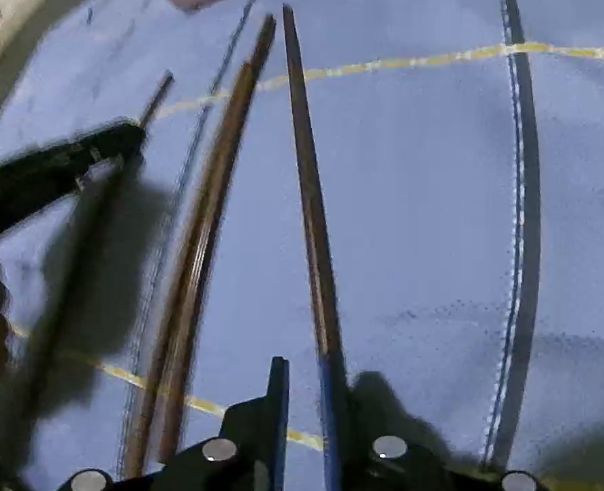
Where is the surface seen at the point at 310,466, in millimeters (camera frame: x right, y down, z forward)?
(3, 73, 126)

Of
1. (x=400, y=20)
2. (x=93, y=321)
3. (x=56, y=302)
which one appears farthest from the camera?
(x=56, y=302)

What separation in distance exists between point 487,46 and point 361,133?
0.065 metres

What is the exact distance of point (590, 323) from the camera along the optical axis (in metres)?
0.096

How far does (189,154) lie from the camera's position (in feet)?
0.692

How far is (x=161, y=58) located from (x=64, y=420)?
250 millimetres

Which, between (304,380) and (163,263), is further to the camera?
(163,263)

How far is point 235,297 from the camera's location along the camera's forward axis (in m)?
0.165

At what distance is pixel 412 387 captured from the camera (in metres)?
0.119

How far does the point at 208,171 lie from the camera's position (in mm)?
199

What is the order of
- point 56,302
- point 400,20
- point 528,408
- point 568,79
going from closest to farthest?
point 528,408, point 568,79, point 400,20, point 56,302

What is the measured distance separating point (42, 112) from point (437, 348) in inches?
17.59

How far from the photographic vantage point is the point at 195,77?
238 millimetres

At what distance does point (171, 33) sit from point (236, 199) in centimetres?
19.0

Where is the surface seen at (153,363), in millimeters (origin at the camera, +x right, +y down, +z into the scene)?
(-67, 53, 176)

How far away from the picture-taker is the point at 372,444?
0.078m

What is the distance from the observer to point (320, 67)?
0.614 feet

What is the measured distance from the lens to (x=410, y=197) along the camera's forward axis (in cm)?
14.0

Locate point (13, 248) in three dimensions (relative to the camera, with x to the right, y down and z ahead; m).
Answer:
(-0.246, 0.000, 0.298)

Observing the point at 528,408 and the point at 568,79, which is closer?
the point at 528,408

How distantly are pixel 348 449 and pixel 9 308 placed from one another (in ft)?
1.020

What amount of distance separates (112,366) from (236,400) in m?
0.082
